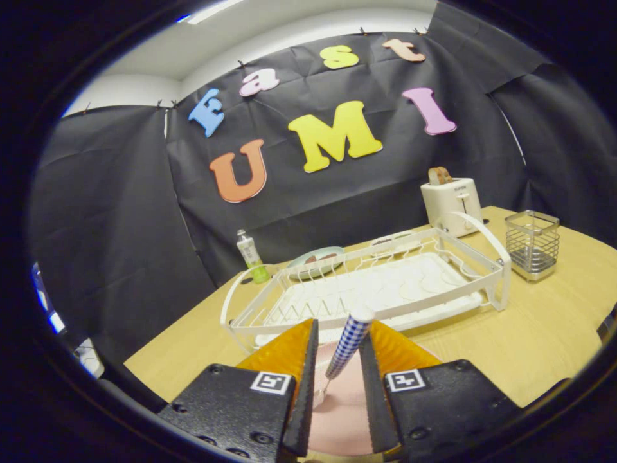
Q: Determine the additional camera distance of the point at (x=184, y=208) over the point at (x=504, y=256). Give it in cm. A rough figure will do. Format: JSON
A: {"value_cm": 84}
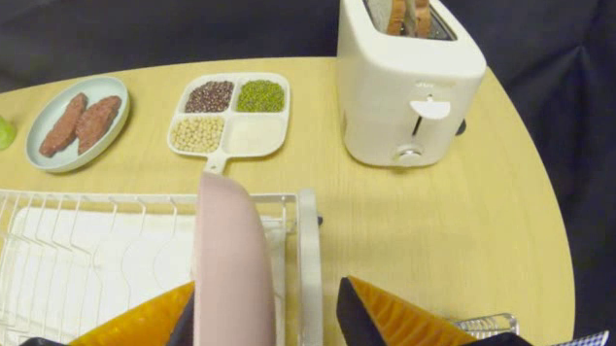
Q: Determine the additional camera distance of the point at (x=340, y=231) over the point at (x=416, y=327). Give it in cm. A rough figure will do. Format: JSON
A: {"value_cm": 24}
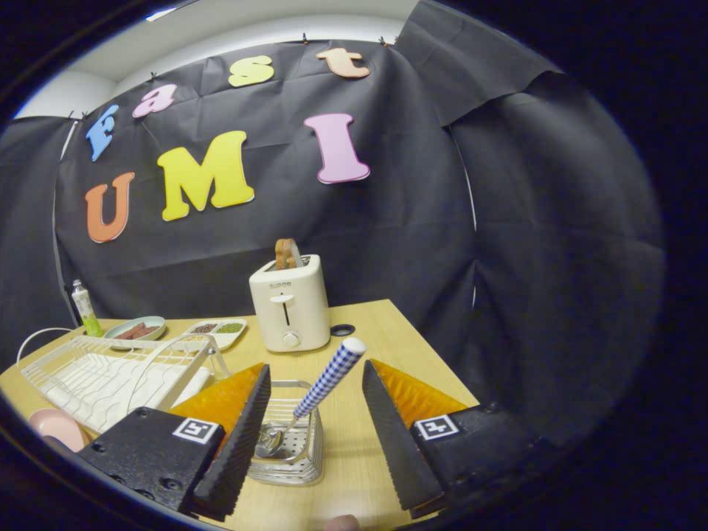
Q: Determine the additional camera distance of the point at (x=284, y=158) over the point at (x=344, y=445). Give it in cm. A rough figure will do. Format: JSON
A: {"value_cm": 48}
